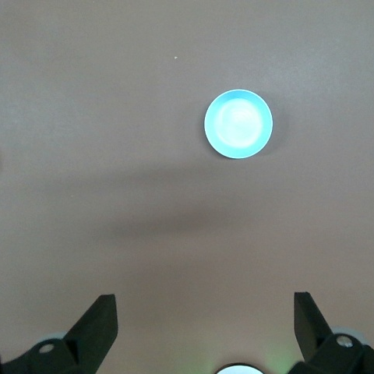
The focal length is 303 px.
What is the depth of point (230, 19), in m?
0.535
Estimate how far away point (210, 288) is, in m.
0.656
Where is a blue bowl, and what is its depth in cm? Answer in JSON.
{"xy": [238, 124], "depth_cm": 57.1}
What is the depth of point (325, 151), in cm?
58.1
